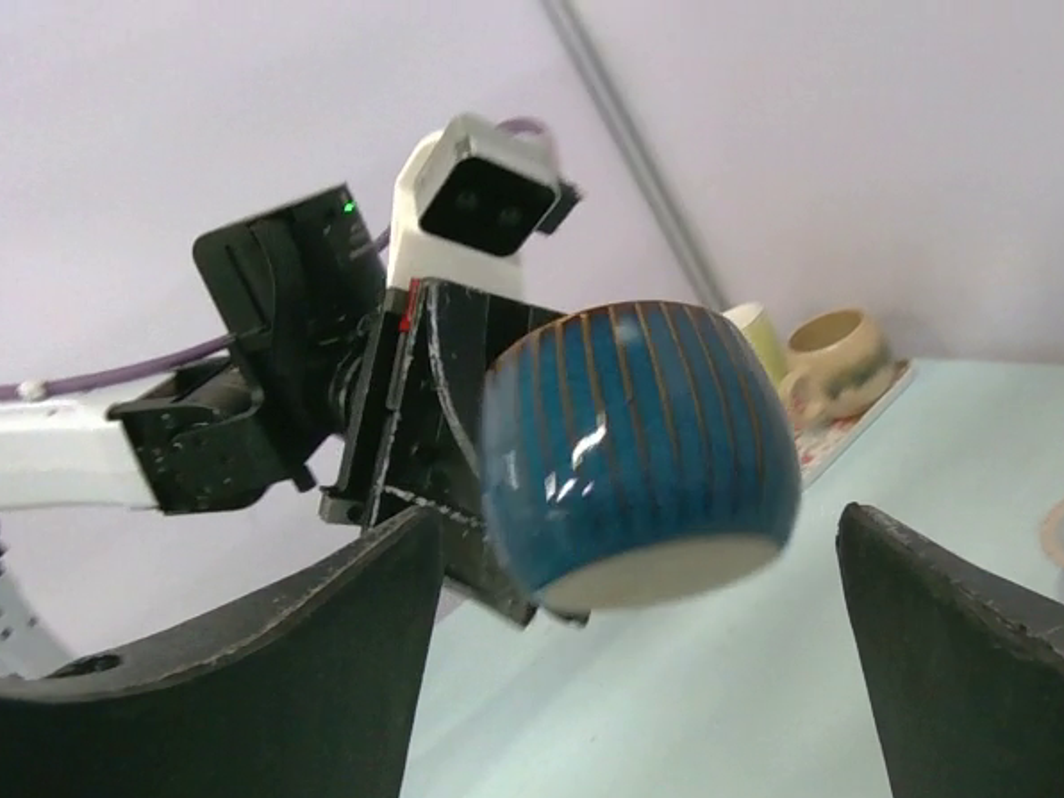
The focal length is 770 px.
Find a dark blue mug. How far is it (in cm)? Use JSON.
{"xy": [640, 465], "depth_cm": 16.7}
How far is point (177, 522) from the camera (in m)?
0.786
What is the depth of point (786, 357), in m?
0.837
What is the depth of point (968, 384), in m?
0.724
